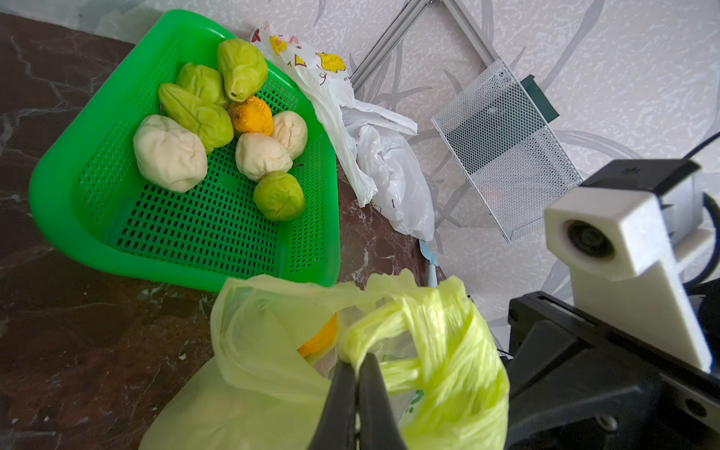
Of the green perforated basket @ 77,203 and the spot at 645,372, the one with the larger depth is the green perforated basket @ 77,203.
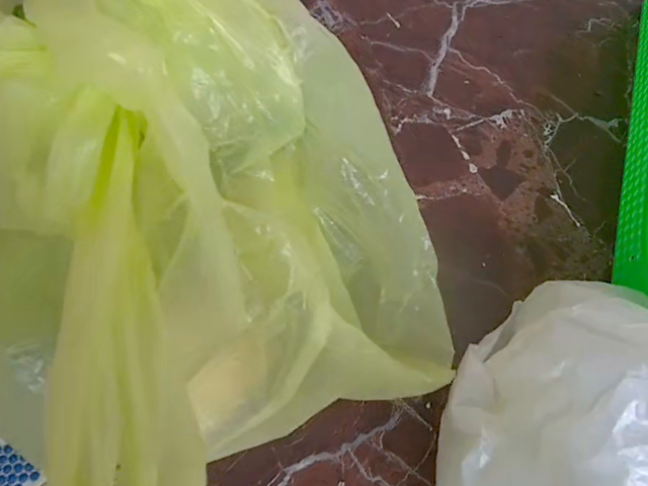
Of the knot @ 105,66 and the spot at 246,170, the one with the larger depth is the spot at 246,170.
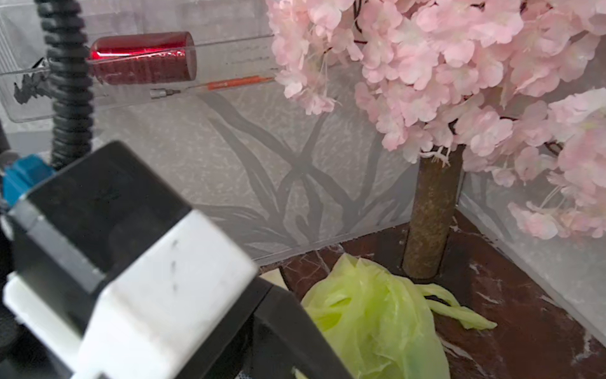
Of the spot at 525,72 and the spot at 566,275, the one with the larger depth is the spot at 566,275.
